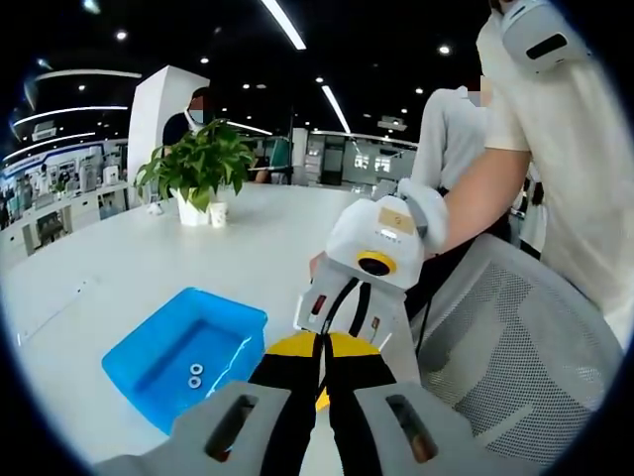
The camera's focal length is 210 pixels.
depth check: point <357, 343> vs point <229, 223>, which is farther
Point <229, 223>

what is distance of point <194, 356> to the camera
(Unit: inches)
7.1 inches

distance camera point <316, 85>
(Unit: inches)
128.1 inches

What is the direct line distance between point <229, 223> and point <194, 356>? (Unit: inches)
20.4 inches

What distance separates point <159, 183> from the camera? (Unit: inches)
19.1 inches

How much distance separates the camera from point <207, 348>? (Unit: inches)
7.7 inches

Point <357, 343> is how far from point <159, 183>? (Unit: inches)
26.8 inches

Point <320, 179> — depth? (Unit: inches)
194.4 inches

